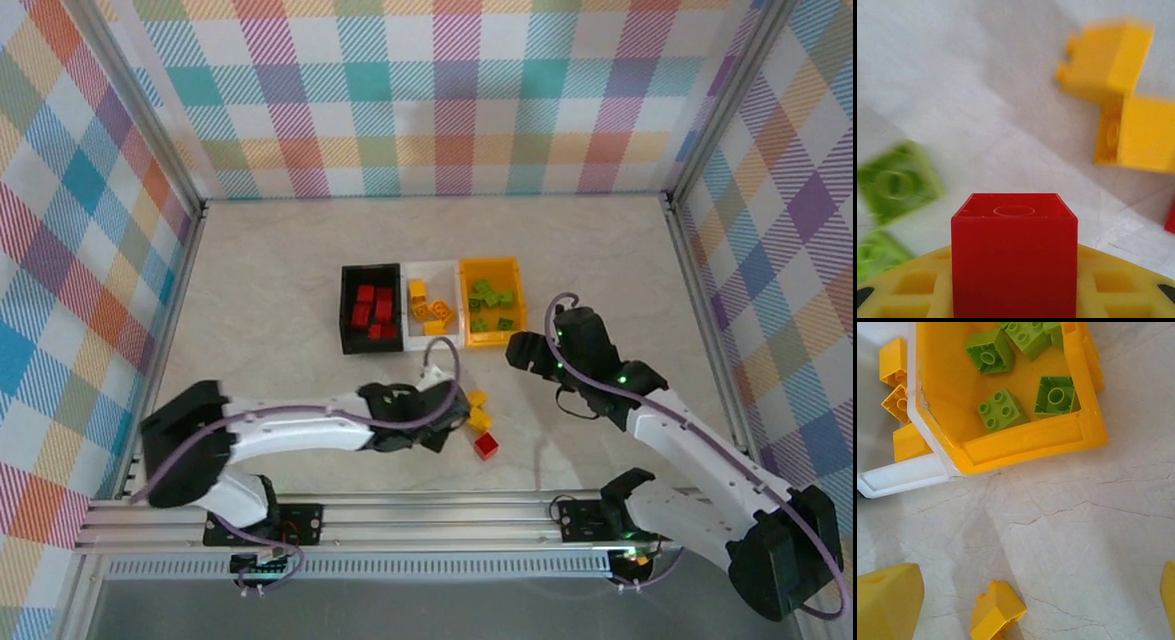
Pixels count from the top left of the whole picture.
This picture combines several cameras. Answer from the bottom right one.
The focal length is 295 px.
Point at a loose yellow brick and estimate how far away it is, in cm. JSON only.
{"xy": [996, 611], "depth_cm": 20.6}
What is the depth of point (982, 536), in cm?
25.8
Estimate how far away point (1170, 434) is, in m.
0.205
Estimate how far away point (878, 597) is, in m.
0.069
